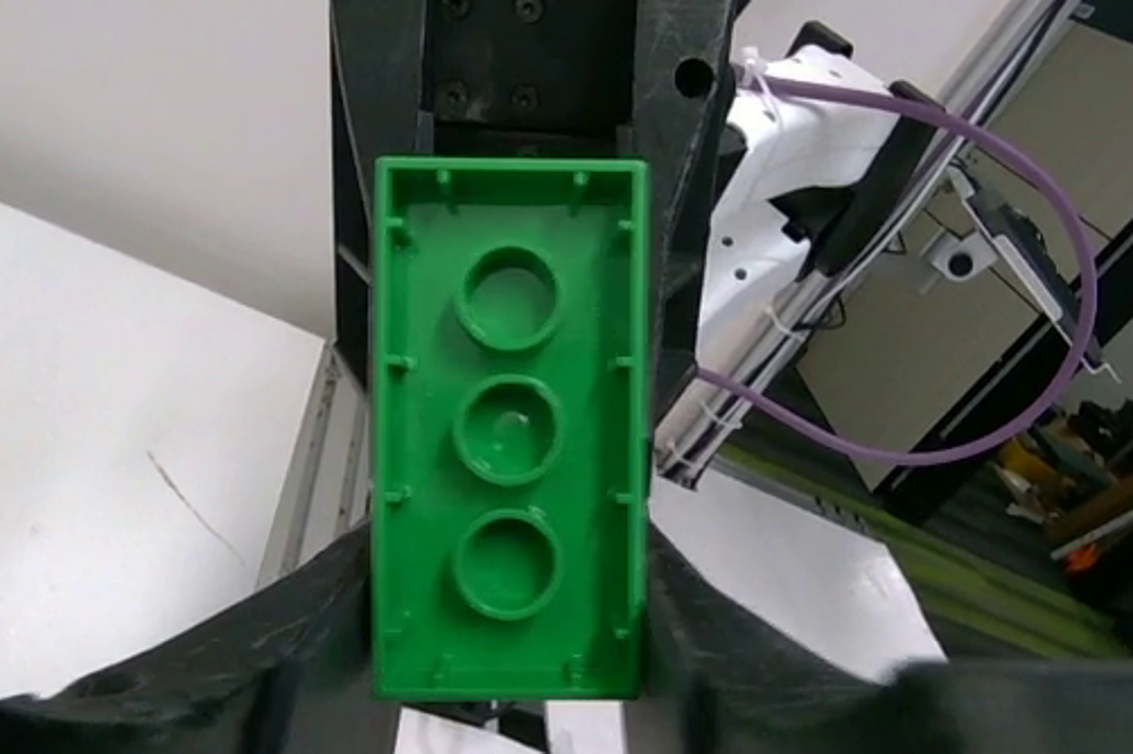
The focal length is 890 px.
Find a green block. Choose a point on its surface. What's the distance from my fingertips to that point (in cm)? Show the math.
Where the fingertips would meet: at (510, 531), depth ≈ 14.9 cm
Green block: at (508, 384), depth ≈ 10.7 cm
Forward = object depth − fingertip depth = 10.7 − 14.9 = -4.2 cm
Right of the fingertips ≈ 0.2 cm
Down from the fingertips ≈ -2.2 cm
Distance = √(forward² + right² + down²) = √((-4.2)² + 0.2² + (-2.2)²) = 4.7 cm
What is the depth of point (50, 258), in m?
0.645
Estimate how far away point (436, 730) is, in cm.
49.2
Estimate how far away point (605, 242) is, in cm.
10.8
